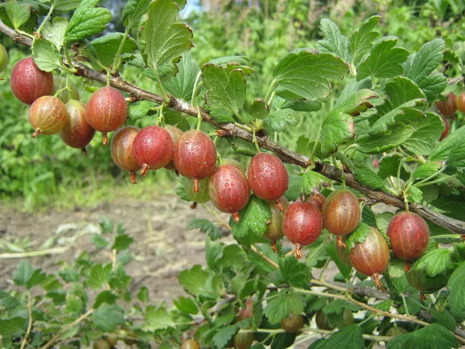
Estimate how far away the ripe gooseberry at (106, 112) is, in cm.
24.5
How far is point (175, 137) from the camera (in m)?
0.260
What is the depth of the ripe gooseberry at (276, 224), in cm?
25.8
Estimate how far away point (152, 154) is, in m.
0.242
